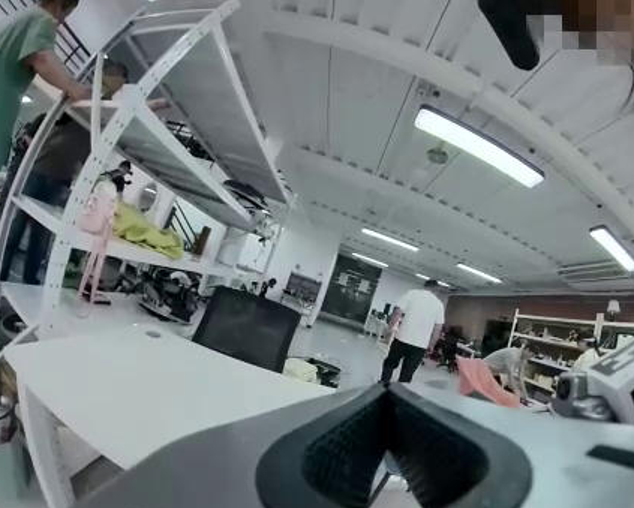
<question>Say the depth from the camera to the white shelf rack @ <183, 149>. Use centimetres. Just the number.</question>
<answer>89.1</answer>
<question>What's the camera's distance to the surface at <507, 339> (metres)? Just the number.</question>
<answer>3.629</answer>
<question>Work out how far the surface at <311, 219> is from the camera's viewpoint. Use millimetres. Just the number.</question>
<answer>5409</answer>
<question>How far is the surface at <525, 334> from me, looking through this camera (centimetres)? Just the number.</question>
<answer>315.7</answer>
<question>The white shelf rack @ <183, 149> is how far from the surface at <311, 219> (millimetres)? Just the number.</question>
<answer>4553</answer>
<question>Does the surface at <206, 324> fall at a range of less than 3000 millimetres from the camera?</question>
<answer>yes</answer>
